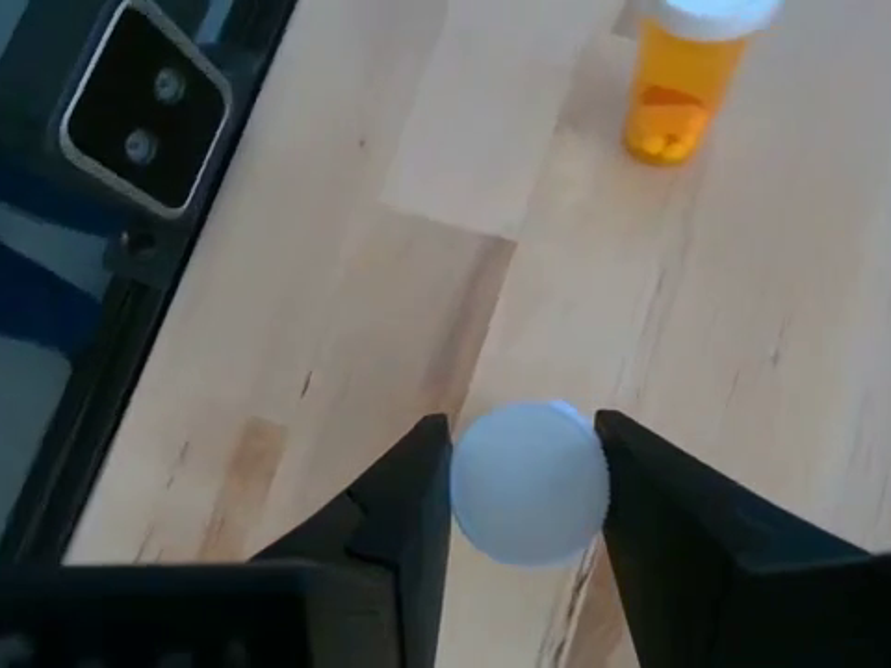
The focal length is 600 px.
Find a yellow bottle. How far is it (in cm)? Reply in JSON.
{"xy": [695, 30], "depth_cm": 11.0}
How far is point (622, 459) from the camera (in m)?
0.087
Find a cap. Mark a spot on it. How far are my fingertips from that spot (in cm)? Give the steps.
Where the fingertips would meet: pixel (530, 437), depth ~ 10.9 cm
Cap: pixel (529, 462), depth ~ 9.4 cm
Ahead = object depth - fingertip depth = 9.4 - 10.9 = -1.5 cm
Right of the fingertips ~ -0.1 cm
Down from the fingertips ~ 0.1 cm
Straight-line distance = sqrt(ahead**2 + right**2 + down**2) = sqrt((-1.5)**2 + (-0.1)**2 + 0.1**2) = 1.5 cm
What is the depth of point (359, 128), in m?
0.177
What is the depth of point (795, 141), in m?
0.158
